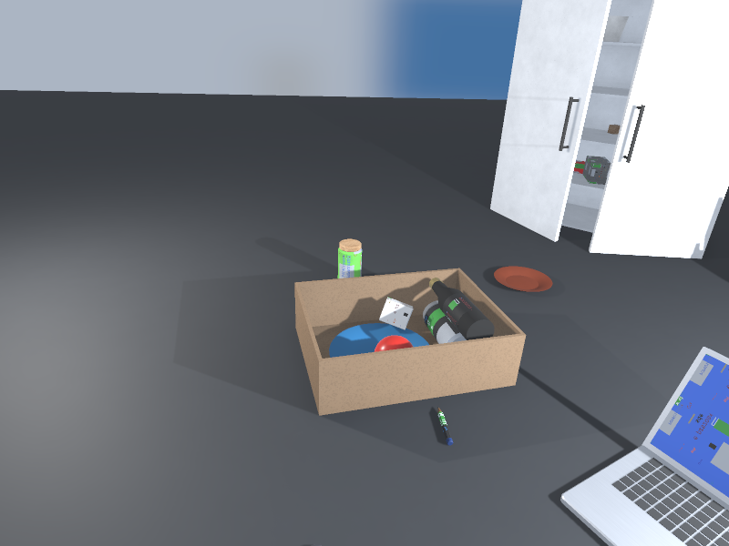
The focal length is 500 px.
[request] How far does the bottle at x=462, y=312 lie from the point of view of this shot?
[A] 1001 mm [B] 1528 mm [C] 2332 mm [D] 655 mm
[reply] A
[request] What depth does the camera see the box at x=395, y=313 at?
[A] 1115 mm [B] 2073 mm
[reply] A
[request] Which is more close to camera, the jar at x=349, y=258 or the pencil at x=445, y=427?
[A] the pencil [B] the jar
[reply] A
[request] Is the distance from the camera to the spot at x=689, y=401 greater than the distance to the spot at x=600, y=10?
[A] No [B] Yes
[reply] A
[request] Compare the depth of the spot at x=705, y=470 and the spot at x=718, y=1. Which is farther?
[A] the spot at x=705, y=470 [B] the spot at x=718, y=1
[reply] B
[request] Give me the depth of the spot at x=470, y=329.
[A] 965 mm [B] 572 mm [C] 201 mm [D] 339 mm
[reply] A
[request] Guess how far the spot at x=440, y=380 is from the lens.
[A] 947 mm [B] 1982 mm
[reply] A
